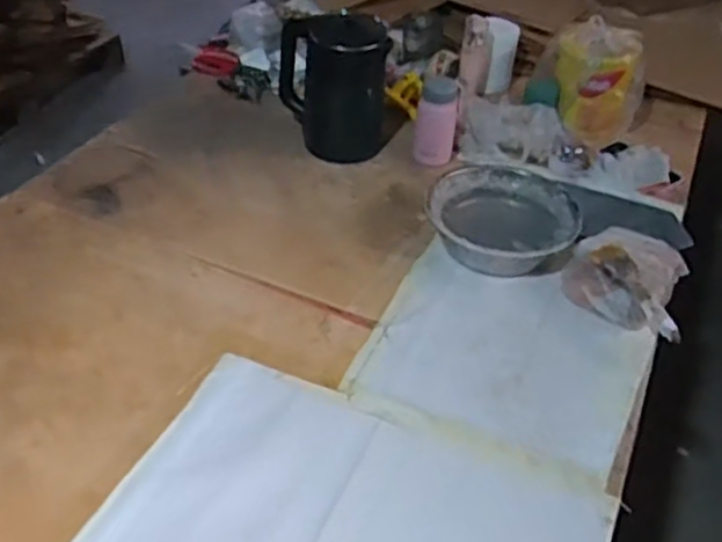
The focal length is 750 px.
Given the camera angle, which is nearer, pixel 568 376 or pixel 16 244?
pixel 568 376

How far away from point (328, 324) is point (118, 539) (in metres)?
0.398

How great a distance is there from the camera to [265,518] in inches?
30.85

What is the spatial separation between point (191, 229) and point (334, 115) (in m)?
0.335

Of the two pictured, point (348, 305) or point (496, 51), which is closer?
point (348, 305)

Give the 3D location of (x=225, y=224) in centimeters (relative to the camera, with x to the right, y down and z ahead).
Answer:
(-21.8, -7.5, 120.6)

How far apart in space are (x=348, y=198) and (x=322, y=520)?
24.93 inches

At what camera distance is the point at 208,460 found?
2.743 ft

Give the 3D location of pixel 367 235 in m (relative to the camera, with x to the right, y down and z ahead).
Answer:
(0.011, -0.056, 1.205)

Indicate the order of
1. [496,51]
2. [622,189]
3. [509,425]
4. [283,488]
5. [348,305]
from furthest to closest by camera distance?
[496,51], [622,189], [348,305], [509,425], [283,488]

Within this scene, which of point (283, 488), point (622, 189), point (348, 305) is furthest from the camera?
point (622, 189)

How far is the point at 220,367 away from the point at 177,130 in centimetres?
60.4

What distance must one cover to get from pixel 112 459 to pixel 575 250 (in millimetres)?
727

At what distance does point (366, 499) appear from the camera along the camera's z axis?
0.815m

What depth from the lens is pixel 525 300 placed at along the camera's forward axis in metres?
1.111

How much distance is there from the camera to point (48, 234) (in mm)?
1136

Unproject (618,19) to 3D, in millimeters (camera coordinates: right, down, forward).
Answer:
(667, -653, 1992)

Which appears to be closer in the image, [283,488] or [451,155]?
[283,488]

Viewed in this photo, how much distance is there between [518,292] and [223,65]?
879 mm

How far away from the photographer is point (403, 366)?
3.221ft

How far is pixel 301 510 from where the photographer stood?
0.794m

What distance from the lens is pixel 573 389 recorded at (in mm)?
972

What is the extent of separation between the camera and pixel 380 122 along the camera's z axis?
137.7 centimetres
